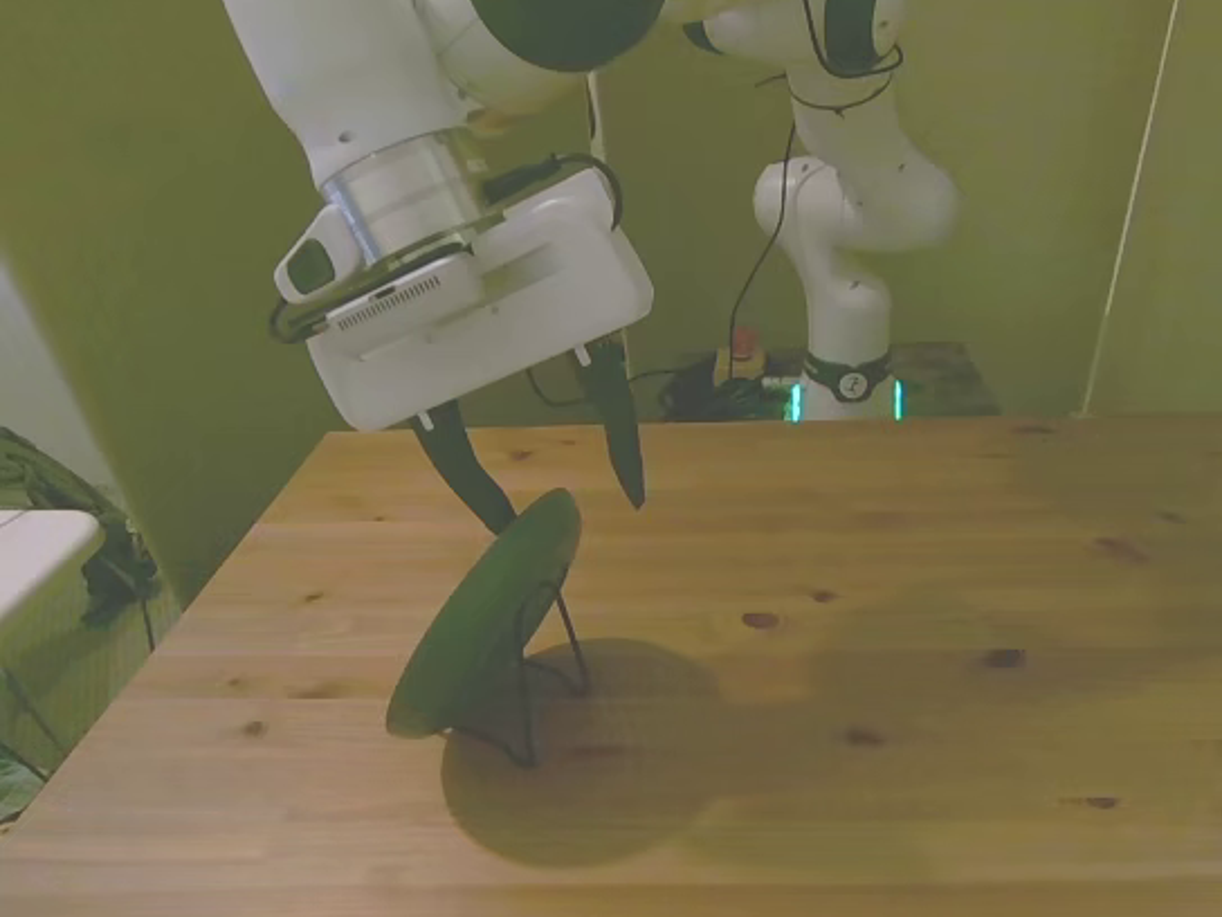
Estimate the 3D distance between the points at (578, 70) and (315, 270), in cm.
17.6
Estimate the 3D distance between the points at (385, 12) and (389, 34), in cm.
1.1
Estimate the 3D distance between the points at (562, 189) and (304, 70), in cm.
13.0
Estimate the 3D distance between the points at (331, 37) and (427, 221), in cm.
9.1
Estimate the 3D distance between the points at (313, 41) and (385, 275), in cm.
11.6
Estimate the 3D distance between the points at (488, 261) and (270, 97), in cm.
12.8
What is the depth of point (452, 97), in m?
0.477
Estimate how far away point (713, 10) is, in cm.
78.4
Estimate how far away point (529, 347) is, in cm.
47.7
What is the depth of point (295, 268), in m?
0.470
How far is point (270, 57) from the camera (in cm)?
41.9
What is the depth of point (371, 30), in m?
0.420
